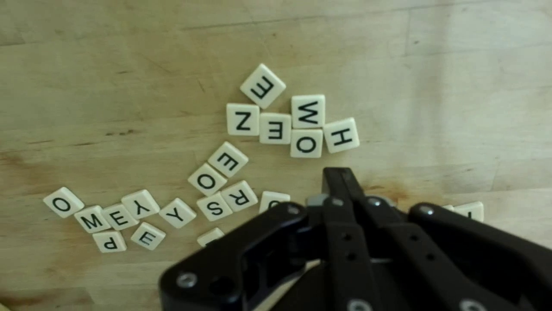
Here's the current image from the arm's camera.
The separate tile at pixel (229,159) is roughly 0.7 in across.
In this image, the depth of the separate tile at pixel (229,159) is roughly 7.6 in.
